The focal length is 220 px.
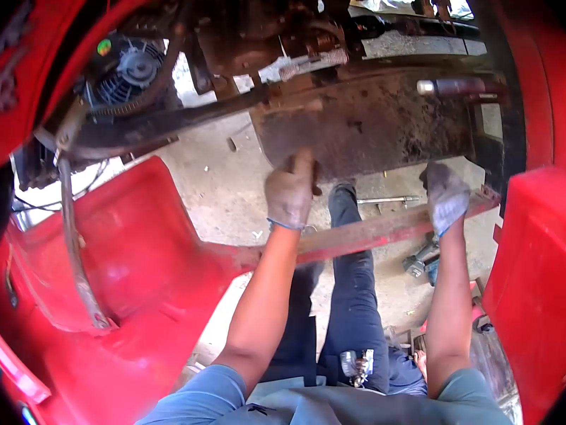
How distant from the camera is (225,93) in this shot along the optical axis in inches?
19.58

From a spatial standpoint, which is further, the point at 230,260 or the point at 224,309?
the point at 230,260

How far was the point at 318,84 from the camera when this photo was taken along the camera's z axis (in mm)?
474

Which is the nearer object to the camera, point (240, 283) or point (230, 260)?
point (240, 283)

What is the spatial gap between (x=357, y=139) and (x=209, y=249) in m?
0.498

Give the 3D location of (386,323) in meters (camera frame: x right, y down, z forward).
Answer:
(0.744, 0.806, 1.295)

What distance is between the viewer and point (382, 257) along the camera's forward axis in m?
1.014

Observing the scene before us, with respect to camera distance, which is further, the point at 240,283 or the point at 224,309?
the point at 240,283

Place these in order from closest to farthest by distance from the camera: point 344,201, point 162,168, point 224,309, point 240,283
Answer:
point 224,309
point 240,283
point 162,168
point 344,201

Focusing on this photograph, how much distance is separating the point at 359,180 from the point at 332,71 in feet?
1.777

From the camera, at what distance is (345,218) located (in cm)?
75.6

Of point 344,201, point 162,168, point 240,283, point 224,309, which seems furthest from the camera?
point 344,201

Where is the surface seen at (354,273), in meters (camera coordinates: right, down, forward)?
(0.189, 0.164, 0.544)

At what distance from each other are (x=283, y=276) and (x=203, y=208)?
2.834 feet

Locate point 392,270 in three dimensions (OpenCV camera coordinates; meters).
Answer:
(0.598, 0.319, 1.057)

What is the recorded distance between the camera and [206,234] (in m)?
1.140

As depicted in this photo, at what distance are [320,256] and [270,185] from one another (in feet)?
0.724

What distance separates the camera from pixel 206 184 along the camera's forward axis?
100.1 centimetres

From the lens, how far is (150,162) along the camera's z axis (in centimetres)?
46.4

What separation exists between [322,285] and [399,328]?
0.789m

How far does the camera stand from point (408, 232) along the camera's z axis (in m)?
0.418

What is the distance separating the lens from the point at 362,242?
0.438 m

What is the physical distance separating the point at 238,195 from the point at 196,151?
0.294 metres
